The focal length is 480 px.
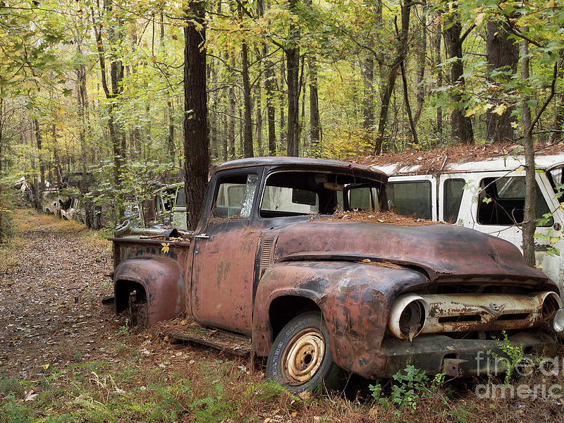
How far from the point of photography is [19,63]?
6.33 meters

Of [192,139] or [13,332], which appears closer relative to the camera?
[13,332]

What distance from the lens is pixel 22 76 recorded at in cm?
879

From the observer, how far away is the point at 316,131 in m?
17.4

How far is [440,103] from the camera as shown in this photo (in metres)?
5.41

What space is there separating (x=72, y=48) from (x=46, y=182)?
40.8ft

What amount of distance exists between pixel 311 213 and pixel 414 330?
1891 millimetres

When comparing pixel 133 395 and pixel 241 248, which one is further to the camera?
pixel 241 248

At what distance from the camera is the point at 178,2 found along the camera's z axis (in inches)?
298

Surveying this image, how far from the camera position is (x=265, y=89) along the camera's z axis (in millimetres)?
14882

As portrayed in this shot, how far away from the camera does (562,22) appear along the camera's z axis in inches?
170

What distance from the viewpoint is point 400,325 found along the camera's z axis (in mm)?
3219

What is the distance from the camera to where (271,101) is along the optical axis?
14.3 m

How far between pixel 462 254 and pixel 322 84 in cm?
1656

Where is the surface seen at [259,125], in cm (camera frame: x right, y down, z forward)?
(-75, -291, 1639)

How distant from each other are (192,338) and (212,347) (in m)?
0.29

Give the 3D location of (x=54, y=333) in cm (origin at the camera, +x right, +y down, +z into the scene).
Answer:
(-293, 157, 625)

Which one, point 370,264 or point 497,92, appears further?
point 497,92

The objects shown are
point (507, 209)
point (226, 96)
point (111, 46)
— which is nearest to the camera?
point (507, 209)

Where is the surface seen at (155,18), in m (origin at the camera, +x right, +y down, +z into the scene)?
(-2.10, -3.20, 8.02)

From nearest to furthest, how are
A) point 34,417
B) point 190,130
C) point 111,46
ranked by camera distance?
point 34,417
point 190,130
point 111,46

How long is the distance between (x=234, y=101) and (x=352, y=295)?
17.0 m

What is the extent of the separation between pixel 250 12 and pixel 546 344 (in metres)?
10.2
